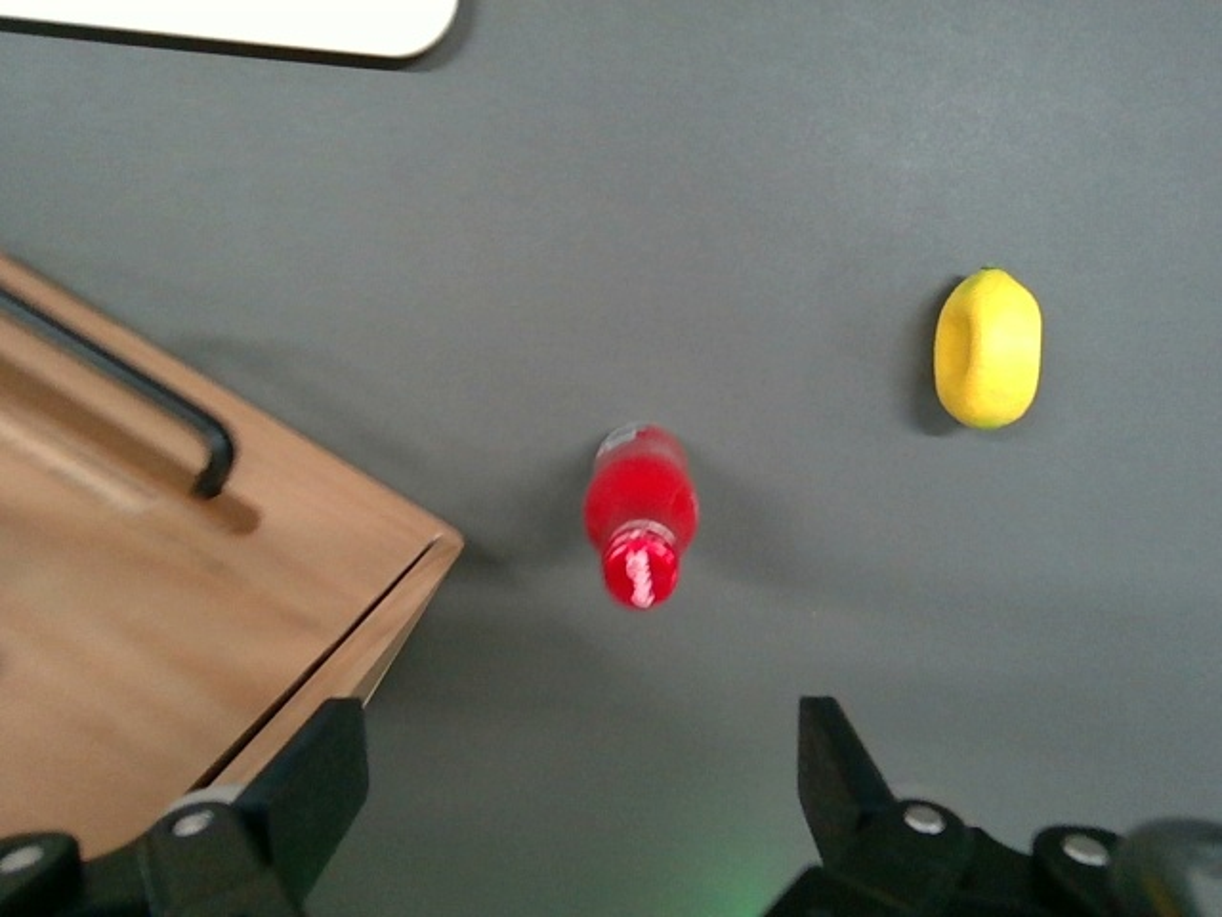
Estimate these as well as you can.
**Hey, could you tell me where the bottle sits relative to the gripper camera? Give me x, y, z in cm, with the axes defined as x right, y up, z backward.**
0.9, -2.1, -28.4

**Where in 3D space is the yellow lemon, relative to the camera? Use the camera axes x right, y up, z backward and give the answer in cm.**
18.9, 6.0, -37.7

